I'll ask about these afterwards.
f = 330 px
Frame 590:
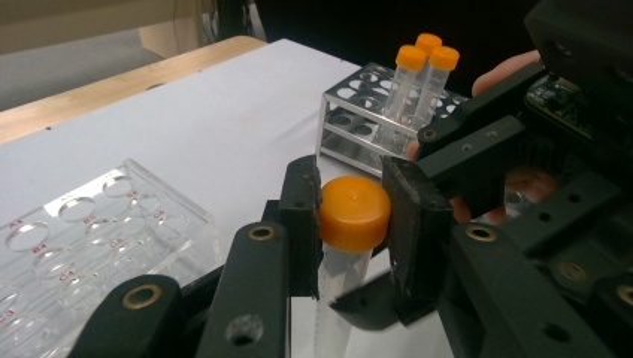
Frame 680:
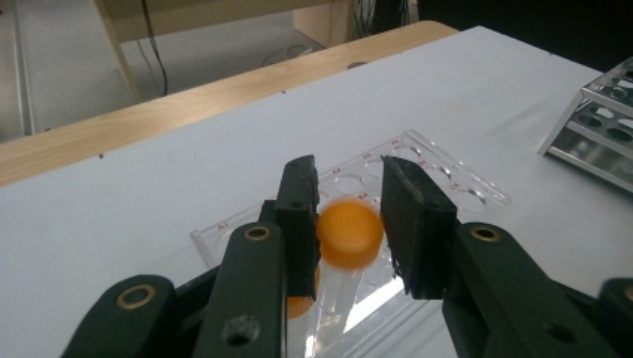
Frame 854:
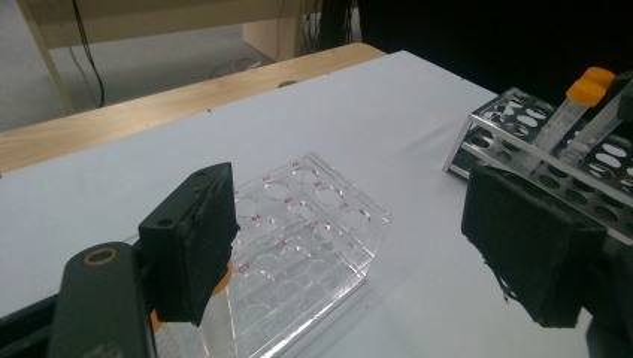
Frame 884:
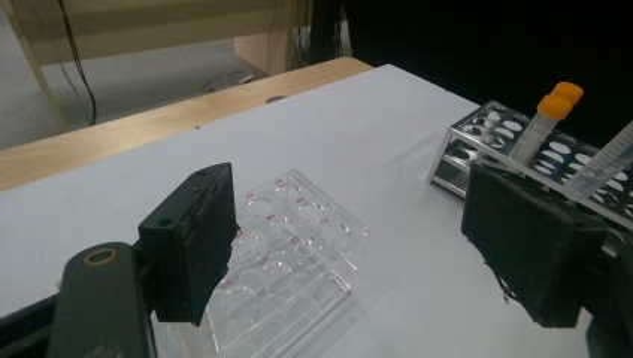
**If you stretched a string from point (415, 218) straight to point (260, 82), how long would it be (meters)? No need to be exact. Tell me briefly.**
0.37m or so.

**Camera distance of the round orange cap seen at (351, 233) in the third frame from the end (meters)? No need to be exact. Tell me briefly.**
0.09m.

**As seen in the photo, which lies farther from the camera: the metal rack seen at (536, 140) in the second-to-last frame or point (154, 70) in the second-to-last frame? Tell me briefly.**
Point (154, 70) in the second-to-last frame is the more distant one.

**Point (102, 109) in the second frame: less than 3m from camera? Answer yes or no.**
Yes.

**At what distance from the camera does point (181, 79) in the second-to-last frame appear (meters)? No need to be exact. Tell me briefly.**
It's 1.81m away.

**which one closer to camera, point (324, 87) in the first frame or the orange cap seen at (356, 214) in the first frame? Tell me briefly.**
It's the orange cap seen at (356, 214) in the first frame.

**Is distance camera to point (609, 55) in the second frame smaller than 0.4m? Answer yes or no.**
No.

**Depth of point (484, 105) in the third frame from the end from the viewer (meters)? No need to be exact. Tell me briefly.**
I'd estimate 0.38m.

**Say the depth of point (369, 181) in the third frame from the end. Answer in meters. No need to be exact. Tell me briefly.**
Its depth is about 0.19m.

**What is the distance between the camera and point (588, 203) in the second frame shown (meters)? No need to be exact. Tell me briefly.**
Point (588, 203) in the second frame shown sits about 0.28m away.

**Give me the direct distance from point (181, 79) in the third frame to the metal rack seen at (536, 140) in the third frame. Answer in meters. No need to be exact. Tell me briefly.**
They're about 1.88m apart.

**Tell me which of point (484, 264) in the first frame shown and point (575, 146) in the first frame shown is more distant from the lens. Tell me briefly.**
Point (575, 146) in the first frame shown, I'd say.

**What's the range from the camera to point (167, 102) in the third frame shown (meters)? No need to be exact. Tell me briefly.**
I'd estimate 0.43m.

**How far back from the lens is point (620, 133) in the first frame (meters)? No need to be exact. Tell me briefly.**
About 0.10m from the camera.

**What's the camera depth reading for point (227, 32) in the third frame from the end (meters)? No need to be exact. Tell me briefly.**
Somewhere near 2.23m.

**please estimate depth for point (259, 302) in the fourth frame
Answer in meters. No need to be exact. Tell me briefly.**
It's about 0.17m away.

